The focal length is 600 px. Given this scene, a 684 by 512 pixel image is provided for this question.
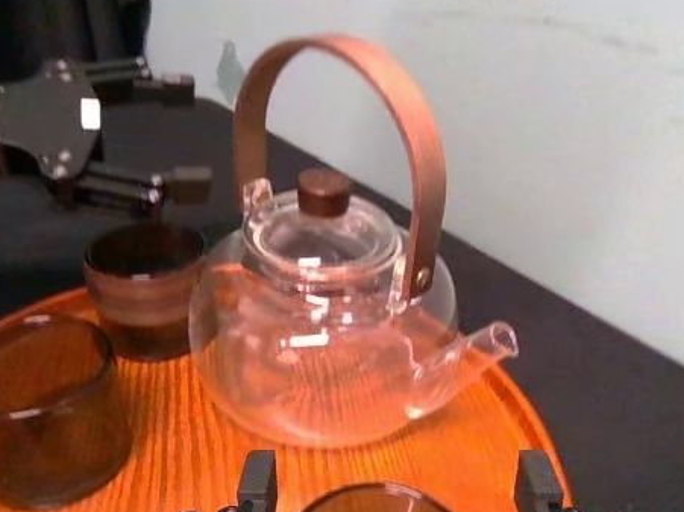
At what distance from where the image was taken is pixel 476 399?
0.33 meters

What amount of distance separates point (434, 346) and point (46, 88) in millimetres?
236

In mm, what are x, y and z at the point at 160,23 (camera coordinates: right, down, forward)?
(-261, -335, 894)

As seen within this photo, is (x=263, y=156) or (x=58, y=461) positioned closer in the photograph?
(x=58, y=461)

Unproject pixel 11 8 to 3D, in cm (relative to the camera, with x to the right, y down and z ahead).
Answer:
(-46.4, -34.8, 88.3)

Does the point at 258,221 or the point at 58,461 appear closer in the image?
the point at 58,461

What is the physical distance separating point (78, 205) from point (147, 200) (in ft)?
0.12

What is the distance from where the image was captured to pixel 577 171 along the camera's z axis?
0.41 meters

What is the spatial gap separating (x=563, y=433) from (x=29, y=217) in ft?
1.45

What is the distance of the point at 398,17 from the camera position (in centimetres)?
51.1

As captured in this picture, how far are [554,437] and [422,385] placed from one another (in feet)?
0.31

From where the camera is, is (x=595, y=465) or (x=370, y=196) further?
(x=370, y=196)

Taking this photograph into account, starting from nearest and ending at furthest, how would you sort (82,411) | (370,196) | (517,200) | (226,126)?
(82,411) → (517,200) → (370,196) → (226,126)

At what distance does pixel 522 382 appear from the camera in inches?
13.81

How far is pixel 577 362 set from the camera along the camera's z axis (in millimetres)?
368

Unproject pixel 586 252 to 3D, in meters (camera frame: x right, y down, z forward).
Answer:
(0.176, -0.003, 0.422)

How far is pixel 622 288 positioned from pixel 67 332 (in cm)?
34.8

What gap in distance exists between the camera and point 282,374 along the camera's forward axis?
0.27 metres

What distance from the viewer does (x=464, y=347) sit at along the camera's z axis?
0.26 metres

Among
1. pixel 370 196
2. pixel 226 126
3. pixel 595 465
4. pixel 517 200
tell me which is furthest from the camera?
pixel 226 126

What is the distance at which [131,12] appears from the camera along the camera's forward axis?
91.8 centimetres

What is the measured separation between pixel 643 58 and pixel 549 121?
0.08 m

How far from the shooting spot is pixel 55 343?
294 millimetres
